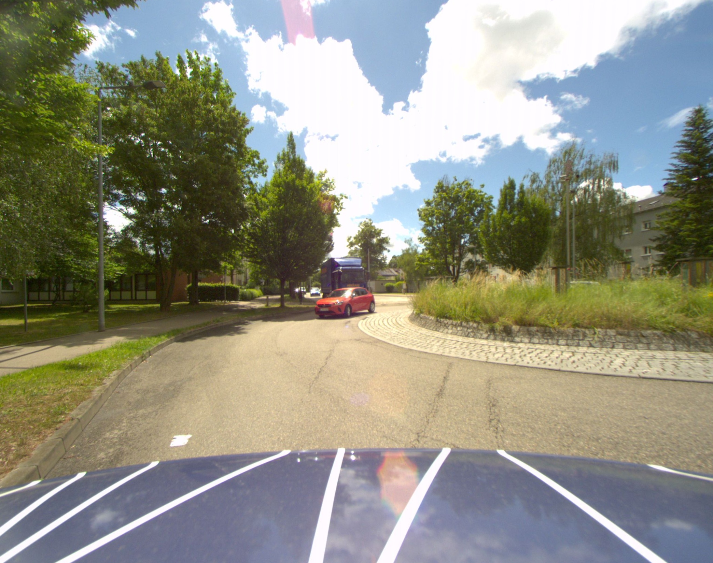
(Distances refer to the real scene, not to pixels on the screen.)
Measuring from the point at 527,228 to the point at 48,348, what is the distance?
2829 cm

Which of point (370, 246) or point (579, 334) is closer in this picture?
point (579, 334)

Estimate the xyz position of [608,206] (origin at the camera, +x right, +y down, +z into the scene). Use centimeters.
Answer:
(2449, -724, 3192)

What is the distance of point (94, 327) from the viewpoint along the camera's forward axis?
11830 millimetres

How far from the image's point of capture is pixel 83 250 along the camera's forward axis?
2062cm

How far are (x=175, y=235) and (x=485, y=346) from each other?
14.6 m

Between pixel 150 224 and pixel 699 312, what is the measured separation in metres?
18.2

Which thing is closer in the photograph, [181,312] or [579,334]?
[579,334]

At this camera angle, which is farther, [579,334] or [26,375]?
[579,334]

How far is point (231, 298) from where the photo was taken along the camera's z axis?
28.7 metres

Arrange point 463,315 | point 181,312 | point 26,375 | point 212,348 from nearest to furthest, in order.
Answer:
point 26,375, point 212,348, point 463,315, point 181,312

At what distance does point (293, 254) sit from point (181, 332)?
33.2ft

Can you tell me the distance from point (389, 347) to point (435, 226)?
130ft

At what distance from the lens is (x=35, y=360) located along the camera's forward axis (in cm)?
673

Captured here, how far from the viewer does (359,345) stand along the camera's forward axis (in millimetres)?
9459

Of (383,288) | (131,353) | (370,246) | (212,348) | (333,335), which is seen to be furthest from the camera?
(383,288)

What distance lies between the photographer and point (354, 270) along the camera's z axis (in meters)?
24.6

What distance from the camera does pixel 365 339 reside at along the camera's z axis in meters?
10.2

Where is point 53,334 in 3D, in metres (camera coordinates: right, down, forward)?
(-10.15, 1.79, 9.84)

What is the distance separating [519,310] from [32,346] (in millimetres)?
13283

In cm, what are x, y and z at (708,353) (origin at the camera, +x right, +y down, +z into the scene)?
(679, 140, 631)

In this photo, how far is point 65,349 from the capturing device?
7.82m

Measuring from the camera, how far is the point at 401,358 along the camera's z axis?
7.74m
